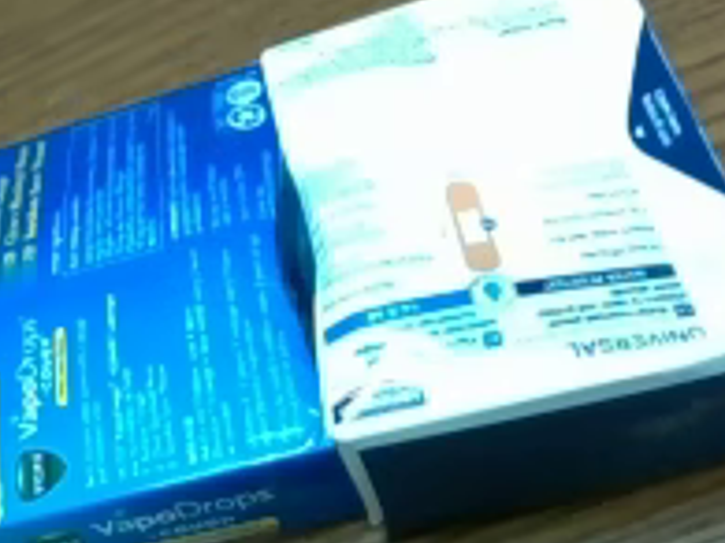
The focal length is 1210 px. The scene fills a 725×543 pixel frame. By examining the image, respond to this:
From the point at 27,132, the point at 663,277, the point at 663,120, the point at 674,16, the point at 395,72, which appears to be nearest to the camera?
the point at 663,277

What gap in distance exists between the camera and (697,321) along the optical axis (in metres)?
0.20

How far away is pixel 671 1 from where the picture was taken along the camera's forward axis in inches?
12.33

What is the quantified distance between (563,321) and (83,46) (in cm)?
21.0

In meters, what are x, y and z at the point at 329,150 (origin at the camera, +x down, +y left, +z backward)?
(-0.024, 0.008, -0.244)

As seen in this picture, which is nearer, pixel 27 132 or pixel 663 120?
pixel 663 120

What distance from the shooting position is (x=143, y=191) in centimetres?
26.4

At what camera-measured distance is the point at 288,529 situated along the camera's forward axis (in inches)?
9.65

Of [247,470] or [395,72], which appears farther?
[395,72]

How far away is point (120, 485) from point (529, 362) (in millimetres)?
76

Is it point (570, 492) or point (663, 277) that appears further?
point (570, 492)

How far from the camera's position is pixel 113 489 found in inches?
8.57

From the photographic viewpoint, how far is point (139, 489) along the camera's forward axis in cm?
21.7

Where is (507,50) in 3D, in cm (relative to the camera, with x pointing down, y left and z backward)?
(-4.4, -2.8, -25.1)

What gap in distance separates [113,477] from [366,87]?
95 millimetres

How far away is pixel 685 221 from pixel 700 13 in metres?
0.11

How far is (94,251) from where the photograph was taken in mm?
256

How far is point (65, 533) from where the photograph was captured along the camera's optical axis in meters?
0.22

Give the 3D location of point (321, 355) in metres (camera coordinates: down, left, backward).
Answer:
(0.015, 0.008, -0.214)

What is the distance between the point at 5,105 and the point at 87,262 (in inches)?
4.83

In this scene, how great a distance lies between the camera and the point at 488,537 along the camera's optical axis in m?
0.24

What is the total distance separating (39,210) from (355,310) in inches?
3.55

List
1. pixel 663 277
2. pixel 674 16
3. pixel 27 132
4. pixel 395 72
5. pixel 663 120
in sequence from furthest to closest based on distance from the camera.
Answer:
pixel 27 132 > pixel 674 16 > pixel 395 72 > pixel 663 120 > pixel 663 277
